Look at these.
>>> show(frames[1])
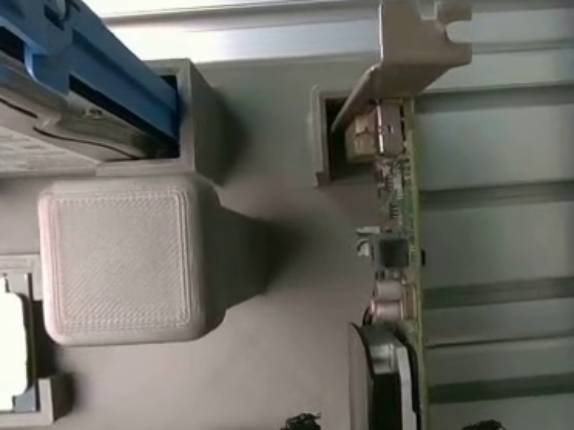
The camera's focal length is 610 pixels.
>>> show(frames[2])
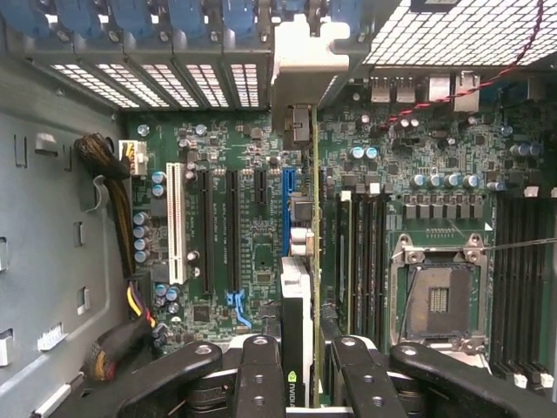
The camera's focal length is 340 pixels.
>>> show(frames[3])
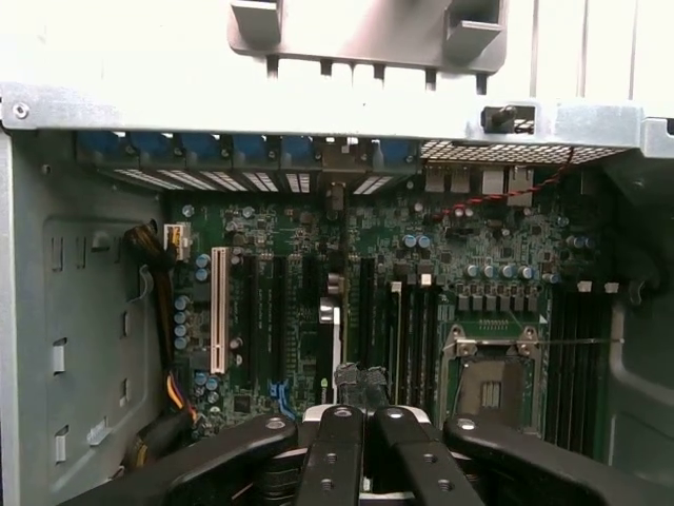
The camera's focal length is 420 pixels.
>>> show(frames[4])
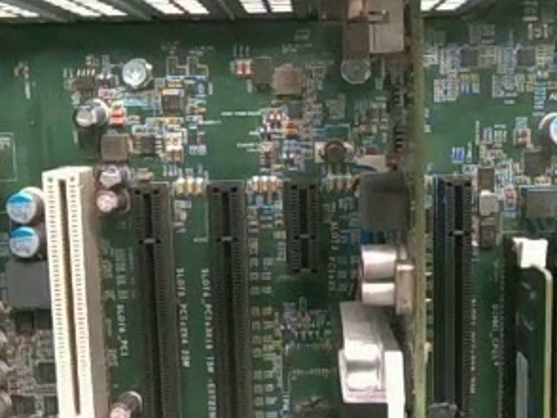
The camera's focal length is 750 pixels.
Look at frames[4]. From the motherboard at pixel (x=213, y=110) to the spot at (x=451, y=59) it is 2.6 inches.
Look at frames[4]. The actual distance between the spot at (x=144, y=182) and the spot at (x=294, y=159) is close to 1.6 inches.
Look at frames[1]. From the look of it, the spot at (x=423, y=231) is 9.5 inches from the camera.
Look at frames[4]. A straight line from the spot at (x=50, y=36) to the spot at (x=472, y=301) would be 5.4 inches long.
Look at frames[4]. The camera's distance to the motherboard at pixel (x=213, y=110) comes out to 8.0 inches.
